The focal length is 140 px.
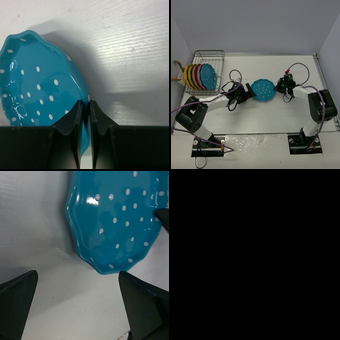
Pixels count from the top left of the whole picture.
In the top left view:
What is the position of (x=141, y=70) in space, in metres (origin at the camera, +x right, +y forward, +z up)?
(0.056, 0.133, 0.014)

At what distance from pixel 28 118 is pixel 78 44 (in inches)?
6.29

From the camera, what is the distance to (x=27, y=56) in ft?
0.644

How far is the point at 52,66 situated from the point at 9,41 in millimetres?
75

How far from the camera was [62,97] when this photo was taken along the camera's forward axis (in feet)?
0.584

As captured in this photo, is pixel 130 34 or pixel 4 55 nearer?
pixel 130 34

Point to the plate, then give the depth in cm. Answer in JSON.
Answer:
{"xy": [35, 84], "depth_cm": 20.6}

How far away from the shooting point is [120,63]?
142mm

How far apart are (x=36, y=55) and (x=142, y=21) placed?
0.437ft

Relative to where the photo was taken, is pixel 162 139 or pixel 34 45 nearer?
pixel 162 139

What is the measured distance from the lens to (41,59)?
0.182 m

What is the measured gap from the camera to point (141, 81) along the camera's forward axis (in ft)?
0.444

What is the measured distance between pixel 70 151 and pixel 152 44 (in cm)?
11.2

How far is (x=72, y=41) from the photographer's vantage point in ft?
0.546

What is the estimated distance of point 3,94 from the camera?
0.795ft

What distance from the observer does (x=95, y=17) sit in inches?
5.69

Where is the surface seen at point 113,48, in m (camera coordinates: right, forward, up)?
(0.030, 0.143, 0.037)

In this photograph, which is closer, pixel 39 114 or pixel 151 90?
pixel 151 90
